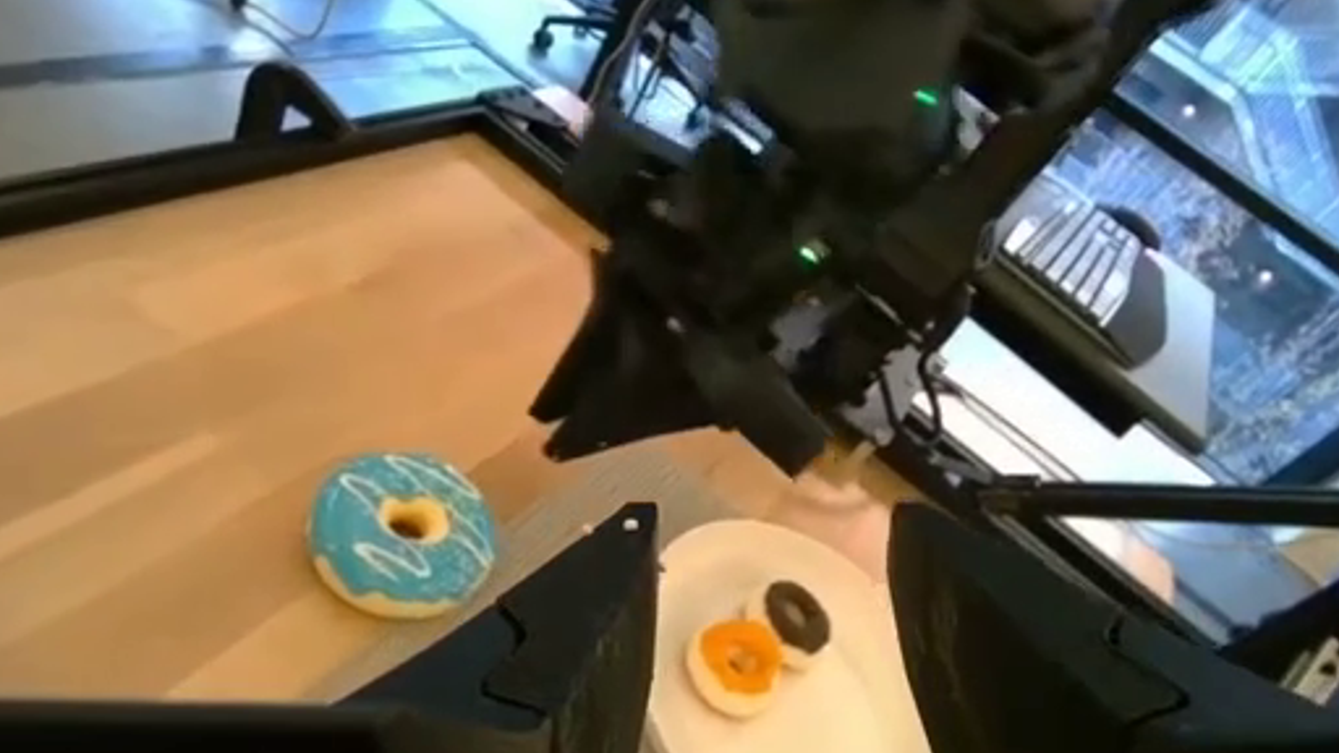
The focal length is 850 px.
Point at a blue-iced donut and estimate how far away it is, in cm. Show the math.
Position in the image: (401, 539)
Endpoints: (309, 537), (495, 537)
Span in pixels = 495 - 309 = 186 px
Actual span: about 8.1 cm
Depth = focal length * actual span / span in pixels = 850 * 8.1 / 186 = 37.0 cm
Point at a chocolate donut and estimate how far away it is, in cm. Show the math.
Position in the image: (785, 607)
Endpoints: (767, 587), (818, 653)
Span in pixels = sqrt((818 - 767)^2 + (653 - 587)^2) = 83 px
Actual span: about 4.4 cm
Depth = focal length * actual span / span in pixels = 850 * 4.4 / 83 = 45.1 cm
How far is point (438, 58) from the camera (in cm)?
283.8
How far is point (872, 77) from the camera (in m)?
0.255
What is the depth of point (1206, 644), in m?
0.658
